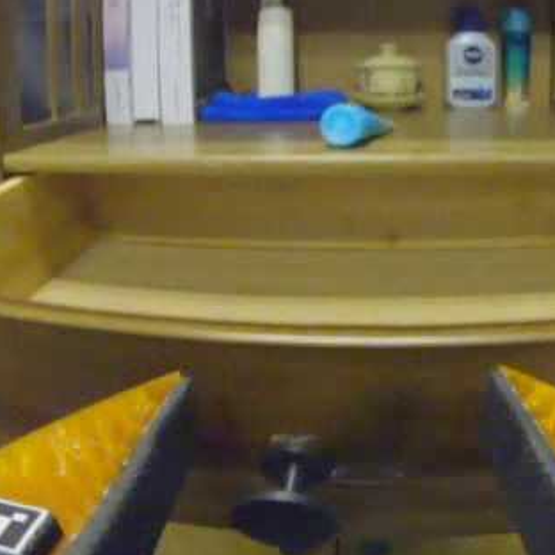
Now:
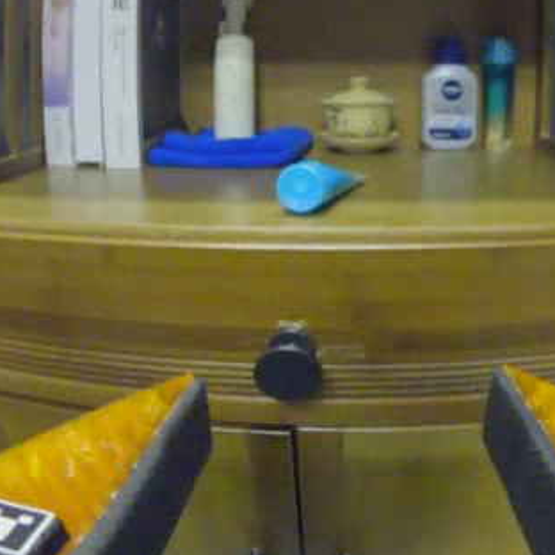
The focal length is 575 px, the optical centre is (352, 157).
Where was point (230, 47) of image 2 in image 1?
[271, 17]
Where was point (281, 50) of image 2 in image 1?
[317, 20]
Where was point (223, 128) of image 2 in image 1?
[265, 89]
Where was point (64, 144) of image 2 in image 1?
[124, 104]
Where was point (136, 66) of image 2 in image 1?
[189, 34]
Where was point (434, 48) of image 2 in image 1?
[456, 18]
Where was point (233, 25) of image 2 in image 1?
out of view
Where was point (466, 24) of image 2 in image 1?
out of view
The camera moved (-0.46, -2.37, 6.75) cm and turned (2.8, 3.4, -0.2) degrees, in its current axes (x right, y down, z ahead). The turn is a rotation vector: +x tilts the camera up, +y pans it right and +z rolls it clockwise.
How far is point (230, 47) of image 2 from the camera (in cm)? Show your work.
In image 1: (271, 17)
Lens distortion: too large to triangulate
Depth by eye ≈ 58.3 cm
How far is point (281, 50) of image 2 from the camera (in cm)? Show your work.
In image 1: (317, 20)
Lens distortion: too large to triangulate
Depth by eye ≈ 62.4 cm
